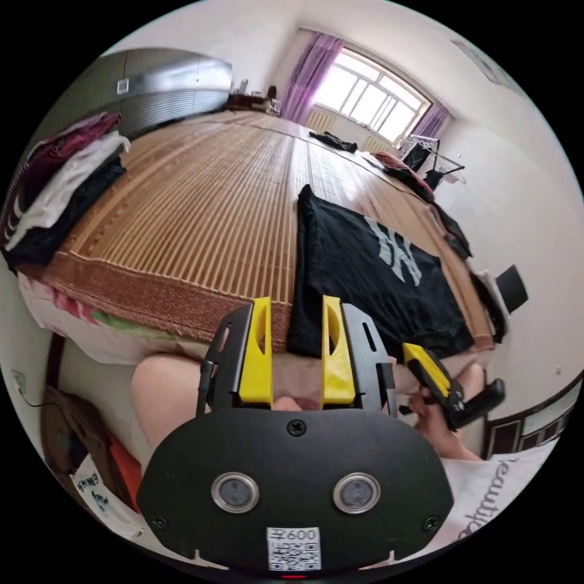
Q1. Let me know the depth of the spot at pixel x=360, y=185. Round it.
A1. ~27 inches

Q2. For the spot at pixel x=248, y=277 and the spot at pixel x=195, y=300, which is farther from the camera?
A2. The spot at pixel x=248, y=277

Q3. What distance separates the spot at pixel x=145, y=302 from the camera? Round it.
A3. ~7 inches

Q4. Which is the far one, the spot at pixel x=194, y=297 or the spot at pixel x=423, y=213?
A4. The spot at pixel x=423, y=213

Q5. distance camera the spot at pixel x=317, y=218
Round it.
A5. ~15 inches

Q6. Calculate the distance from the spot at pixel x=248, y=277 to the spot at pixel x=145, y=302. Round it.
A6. ~6 inches

